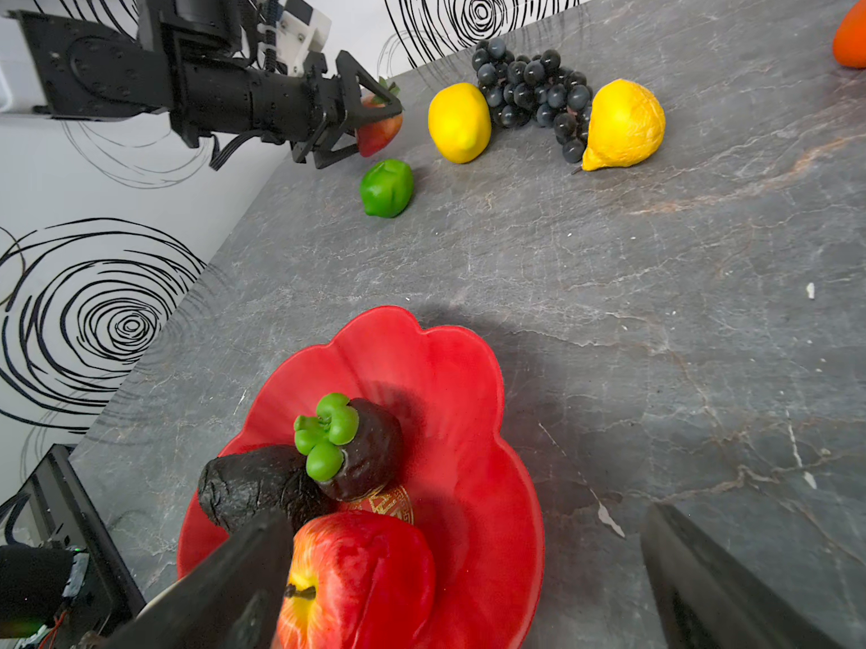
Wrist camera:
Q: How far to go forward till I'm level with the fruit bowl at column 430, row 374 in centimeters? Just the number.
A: 14.5
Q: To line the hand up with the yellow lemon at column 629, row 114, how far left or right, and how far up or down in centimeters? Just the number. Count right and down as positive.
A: (+11.5, -8.4)
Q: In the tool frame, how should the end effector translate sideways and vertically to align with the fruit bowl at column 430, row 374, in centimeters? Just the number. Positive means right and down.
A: (-2.1, +6.2)
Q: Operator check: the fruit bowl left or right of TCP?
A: left
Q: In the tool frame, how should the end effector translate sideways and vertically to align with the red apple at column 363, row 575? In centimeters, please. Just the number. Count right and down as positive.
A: (-4.3, +8.4)
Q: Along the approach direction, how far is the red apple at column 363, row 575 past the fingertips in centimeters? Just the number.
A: 3.7
